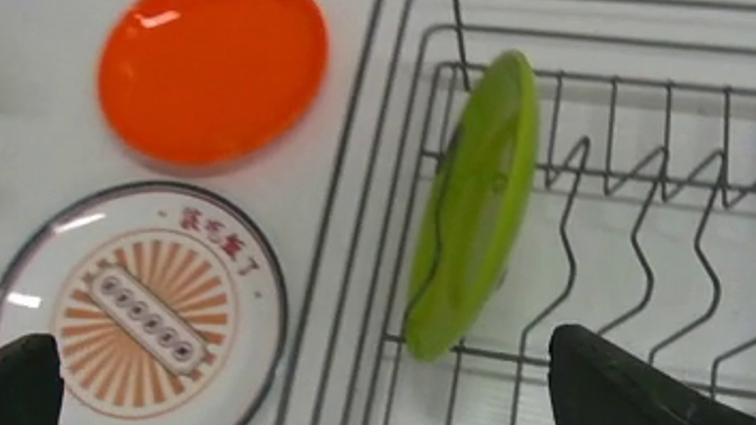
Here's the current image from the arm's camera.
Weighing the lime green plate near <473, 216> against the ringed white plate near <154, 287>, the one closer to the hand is the lime green plate.
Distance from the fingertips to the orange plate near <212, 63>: 0.426 m.
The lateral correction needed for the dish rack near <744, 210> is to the right.
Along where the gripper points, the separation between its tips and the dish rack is 0.221 m.
